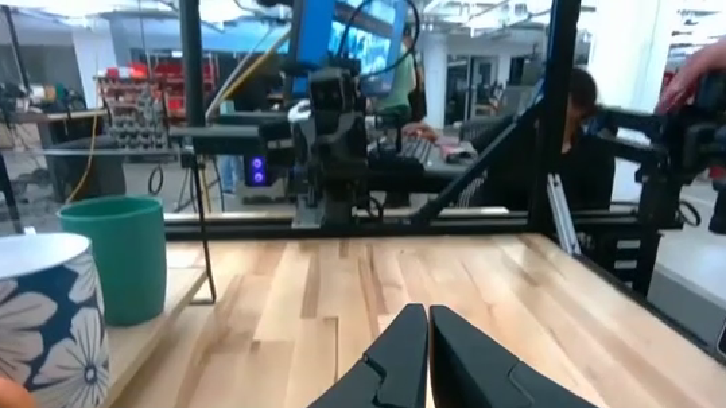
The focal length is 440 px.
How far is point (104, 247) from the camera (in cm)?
35.0
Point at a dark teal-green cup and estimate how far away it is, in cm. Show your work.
Pixel: (121, 222)
Opposite edges: (108, 196), (124, 325)
Size in pixels = √((124 − 108)² + (325 − 196)²) = 130 px
Actual size ≈ 11.4 cm
Distance = focal length × actual size / size in pixels = 440 × 11.4 / 130 = 38.6 cm
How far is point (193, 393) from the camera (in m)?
0.31
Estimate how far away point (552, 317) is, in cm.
39.6
